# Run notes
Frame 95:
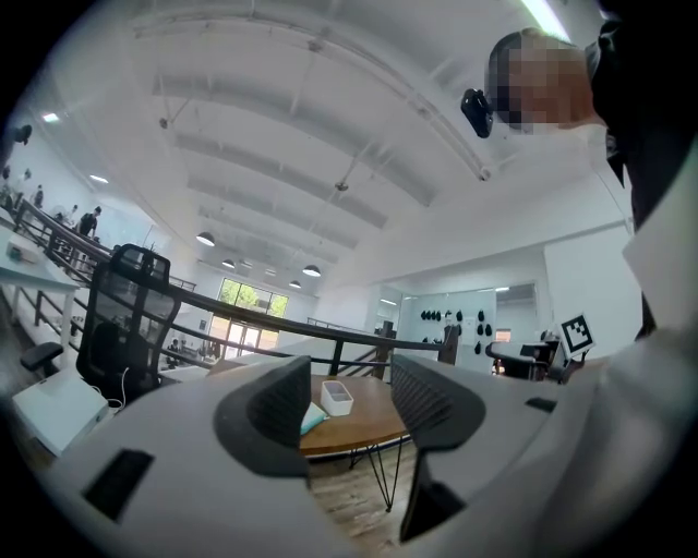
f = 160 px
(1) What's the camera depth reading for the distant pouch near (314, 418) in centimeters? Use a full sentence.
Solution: The scene depth at the distant pouch near (314, 418) is 42 centimeters.
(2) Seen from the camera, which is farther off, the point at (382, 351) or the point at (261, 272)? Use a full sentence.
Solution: Measured from the camera, the farther of the point at (382, 351) and the point at (261, 272) is the point at (261, 272).
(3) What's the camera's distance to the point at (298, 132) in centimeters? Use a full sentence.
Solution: The distance from the camera to the point at (298, 132) is 195 centimeters.
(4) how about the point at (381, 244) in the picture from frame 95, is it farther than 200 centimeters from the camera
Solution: yes
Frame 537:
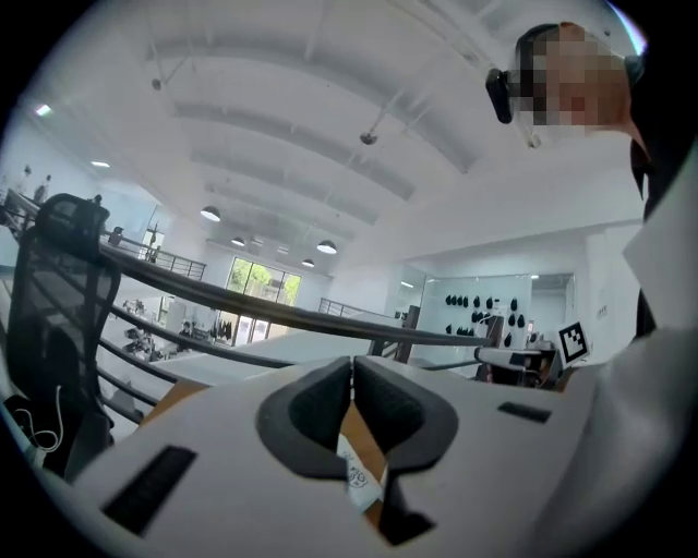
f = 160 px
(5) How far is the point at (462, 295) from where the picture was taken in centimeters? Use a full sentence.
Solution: The point at (462, 295) has a depth from the camera of 372 centimeters.
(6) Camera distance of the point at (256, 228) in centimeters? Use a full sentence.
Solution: Looking through the camera, the point at (256, 228) is about 552 centimeters away.
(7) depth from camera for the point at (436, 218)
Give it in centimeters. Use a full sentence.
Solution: In this image, the depth of the point at (436, 218) is roughly 268 centimeters.
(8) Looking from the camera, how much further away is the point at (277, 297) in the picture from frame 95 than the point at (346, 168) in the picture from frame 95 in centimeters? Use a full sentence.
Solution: The depth of the point at (277, 297) in the picture from frame 95 exceeds that of the point at (346, 168) in the picture from frame 95 by 346 centimeters.
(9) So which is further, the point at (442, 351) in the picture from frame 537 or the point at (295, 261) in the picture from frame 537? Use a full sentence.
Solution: Comparing how far the point at (442, 351) in the picture from frame 537 and the point at (295, 261) in the picture from frame 537 are from the camera, the farther is the point at (295, 261) in the picture from frame 537.
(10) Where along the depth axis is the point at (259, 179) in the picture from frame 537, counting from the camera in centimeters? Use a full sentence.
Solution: The distance from the camera to the point at (259, 179) in the picture from frame 537 comes out to 354 centimeters.
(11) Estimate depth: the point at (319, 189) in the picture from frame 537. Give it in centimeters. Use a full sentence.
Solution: The point at (319, 189) in the picture from frame 537 lies at roughly 398 centimeters from the camera.
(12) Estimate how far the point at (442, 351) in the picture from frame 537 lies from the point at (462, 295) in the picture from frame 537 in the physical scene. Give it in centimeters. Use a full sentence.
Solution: The 3D distance between the point at (462, 295) in the picture from frame 537 and the point at (442, 351) in the picture from frame 537 comes to 154 centimeters.
